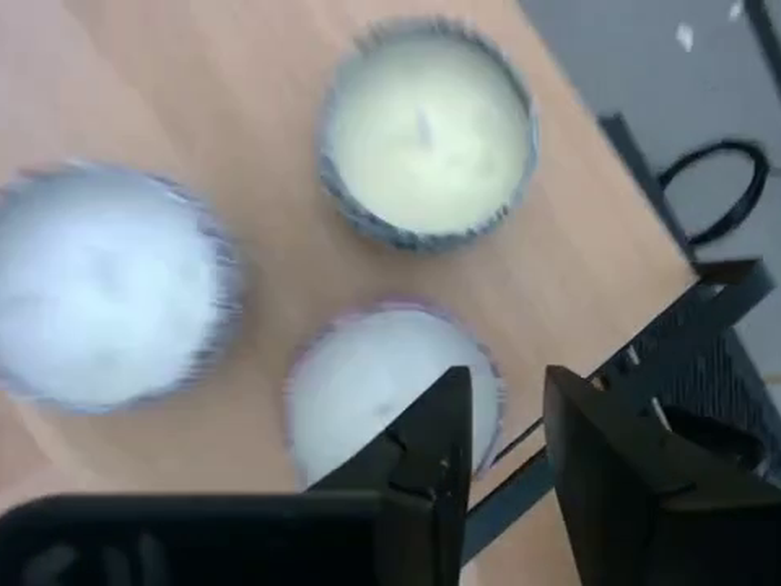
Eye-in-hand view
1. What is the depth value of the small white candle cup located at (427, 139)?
14 centimetres
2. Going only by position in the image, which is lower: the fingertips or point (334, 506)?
point (334, 506)
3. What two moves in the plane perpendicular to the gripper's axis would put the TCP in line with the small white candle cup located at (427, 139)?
left by 2 centimetres / up by 5 centimetres
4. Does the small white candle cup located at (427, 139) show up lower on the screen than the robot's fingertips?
no
